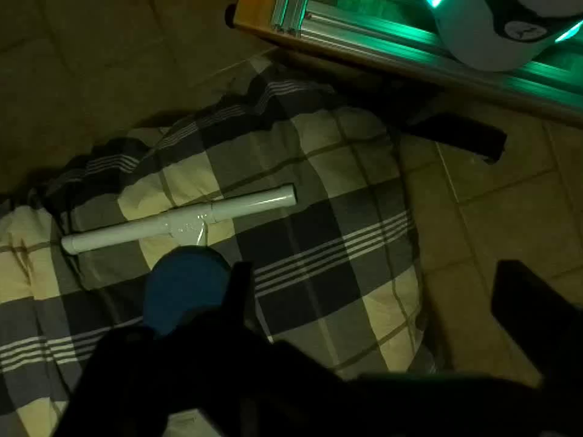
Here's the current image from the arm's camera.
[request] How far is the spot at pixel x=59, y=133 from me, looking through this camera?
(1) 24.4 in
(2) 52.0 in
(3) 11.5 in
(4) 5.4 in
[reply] (2)
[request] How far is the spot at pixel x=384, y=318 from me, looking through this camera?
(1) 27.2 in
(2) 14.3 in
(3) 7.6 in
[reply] (1)
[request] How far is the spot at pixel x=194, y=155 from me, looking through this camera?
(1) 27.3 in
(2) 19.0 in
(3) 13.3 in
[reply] (1)
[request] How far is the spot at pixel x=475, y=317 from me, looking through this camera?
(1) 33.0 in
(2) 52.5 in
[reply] (2)
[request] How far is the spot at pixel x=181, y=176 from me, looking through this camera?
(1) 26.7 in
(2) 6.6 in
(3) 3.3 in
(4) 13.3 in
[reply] (1)
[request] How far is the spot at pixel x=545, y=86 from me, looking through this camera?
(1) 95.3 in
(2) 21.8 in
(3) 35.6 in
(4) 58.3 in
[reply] (2)
